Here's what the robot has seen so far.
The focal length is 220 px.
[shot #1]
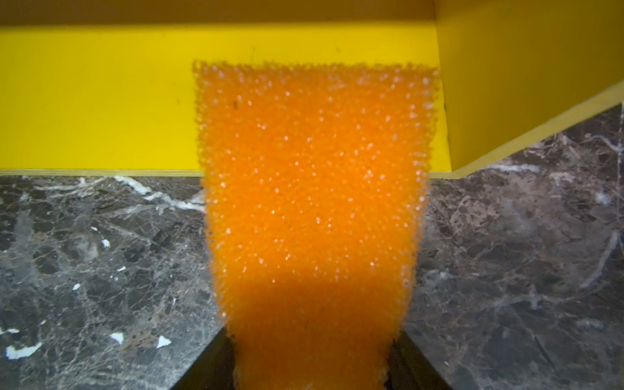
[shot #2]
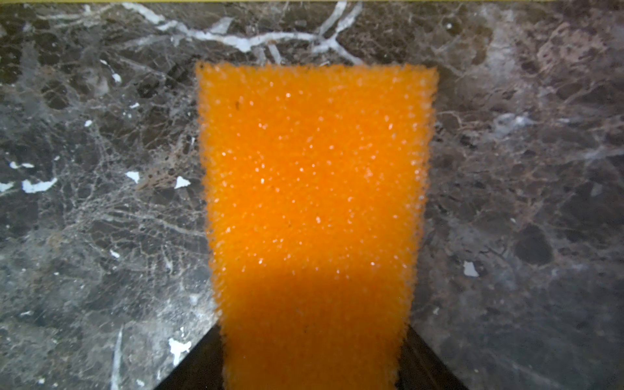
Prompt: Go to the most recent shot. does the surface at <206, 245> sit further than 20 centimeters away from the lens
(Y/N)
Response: N

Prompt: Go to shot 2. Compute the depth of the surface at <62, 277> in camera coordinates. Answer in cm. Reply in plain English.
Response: Close to 11.9 centimeters.

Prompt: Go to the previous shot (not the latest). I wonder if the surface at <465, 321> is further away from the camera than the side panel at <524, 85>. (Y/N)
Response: Y

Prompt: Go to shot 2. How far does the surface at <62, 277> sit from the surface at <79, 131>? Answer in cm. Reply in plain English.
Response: About 7.6 centimeters, straight-line.

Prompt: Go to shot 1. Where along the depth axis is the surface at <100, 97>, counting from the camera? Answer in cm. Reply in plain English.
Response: 14.8 centimeters from the camera.

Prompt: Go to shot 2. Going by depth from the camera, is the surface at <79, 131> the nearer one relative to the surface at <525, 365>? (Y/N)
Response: N

